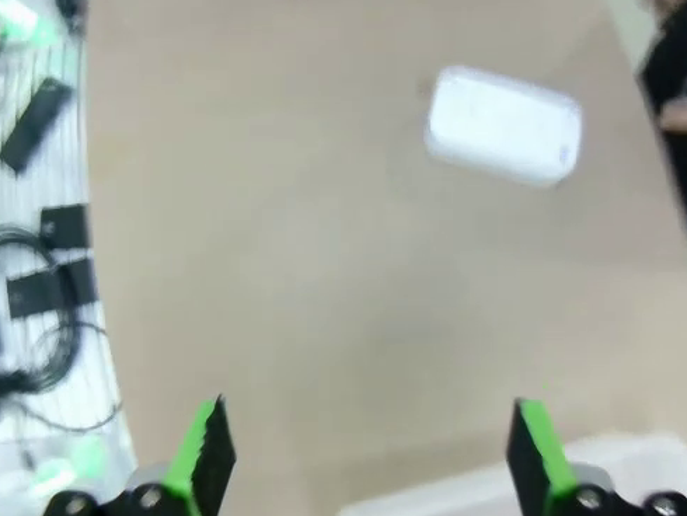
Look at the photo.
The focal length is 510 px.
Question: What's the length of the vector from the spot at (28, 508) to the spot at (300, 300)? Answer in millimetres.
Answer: 507

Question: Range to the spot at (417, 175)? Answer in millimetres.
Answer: 464

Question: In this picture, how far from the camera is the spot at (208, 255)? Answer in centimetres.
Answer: 46.7

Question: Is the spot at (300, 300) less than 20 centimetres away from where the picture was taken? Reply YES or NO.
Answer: NO

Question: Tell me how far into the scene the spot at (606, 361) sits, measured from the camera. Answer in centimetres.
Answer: 43.8

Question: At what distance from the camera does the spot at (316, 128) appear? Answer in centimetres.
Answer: 47.4

